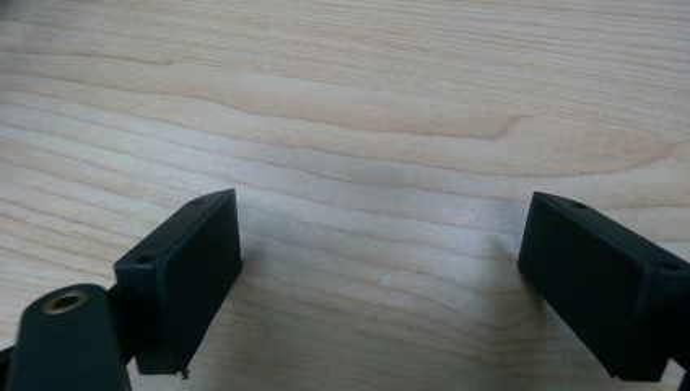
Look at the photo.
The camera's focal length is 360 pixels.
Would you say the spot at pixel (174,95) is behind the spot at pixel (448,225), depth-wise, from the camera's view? yes
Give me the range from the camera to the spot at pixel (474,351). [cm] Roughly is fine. 12 centimeters
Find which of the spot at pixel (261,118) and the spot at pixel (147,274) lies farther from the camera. the spot at pixel (261,118)
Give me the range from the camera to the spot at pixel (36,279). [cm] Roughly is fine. 13 centimeters
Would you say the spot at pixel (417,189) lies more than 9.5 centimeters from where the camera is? yes
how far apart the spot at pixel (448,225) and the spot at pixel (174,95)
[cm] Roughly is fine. 13 centimeters
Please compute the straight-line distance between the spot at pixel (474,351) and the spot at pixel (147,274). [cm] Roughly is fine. 10 centimeters
